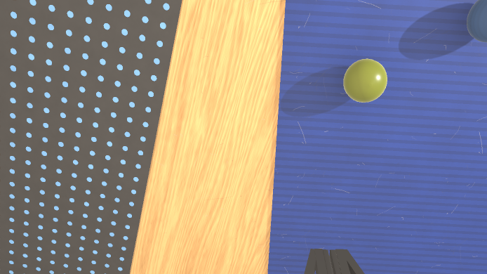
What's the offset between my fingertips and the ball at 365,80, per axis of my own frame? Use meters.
right: 0.060 / up: 0.035 / forward: 0.204
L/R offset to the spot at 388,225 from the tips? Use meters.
right: 0.120
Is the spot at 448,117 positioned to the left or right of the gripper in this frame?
right
